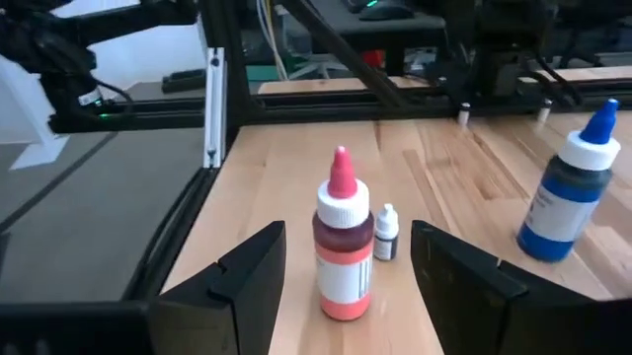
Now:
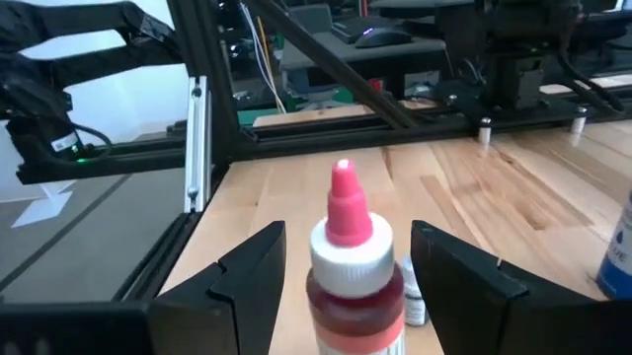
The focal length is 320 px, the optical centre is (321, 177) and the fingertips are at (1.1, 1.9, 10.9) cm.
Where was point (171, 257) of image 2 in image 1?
[196, 205]
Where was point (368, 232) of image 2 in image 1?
[354, 193]
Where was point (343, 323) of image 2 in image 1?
[332, 243]
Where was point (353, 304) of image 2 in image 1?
[340, 232]
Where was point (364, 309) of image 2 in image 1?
[347, 235]
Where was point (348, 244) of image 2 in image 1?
[342, 197]
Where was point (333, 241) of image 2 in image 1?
[332, 194]
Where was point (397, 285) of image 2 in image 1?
[369, 224]
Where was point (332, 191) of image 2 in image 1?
[333, 165]
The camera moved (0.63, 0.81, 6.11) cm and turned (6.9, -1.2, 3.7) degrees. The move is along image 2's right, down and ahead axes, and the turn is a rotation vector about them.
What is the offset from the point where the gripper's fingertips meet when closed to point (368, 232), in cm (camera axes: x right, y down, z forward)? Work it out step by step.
In image 1: (354, 193)
Lens distortion: small
With the camera's turn undone = (354, 193) rotated by (-6.9, 1.2, -3.7) degrees = (364, 230)
Disparity in x = 364 - 368 = -4 px, too small to triangulate
Depth by eye ~ 9.7 cm
Right of the camera = (x - centre x) * depth / focal length = (368 - 321) * 9.7 / 320 = 1.4 cm
Down from the camera = (y - centre y) * depth / focal length = (232 - 177) * 9.7 / 320 = 1.7 cm
From the fingertips = (right, down, depth) - fingertips = (1.4, 1.7, 9.7) - (1.1, 1.9, 10.9) = (0.3, -0.2, -1.2) cm
Between the fingers? yes
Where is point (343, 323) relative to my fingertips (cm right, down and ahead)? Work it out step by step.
In image 1: (332, 243)
Lens distortion: small
With the camera's turn undone = (332, 243) rotated by (-6.9, 1.2, -3.7) degrees = (345, 283)
Disparity in y = 283 - 323 = -40 px
Pixels from centre = 283 - 177 = 106 px
Depth = (focal length * move down - pixels from centre * move ahead) / disparity = (320 * 0.81 - 106 * 6.11) / (-40) = (259.2 - 647.66) / (-40) = -388.46 / (-40) = 9.7 cm
Right of the camera = (x - centre x) * depth / focal length = (343 - 321) * 9.7 / 320 = 0.7 cm
Down from the camera = (y - centre y) * depth / focal length = (323 - 177) * 9.7 / 320 = 4.4 cm
From the fingertips = (right, down, depth) - fingertips = (0.7, 4.4, 9.7) - (1.1, 1.9, 10.9) = (-0.4, 2.5, -1.2) cm
Between the fingers? no
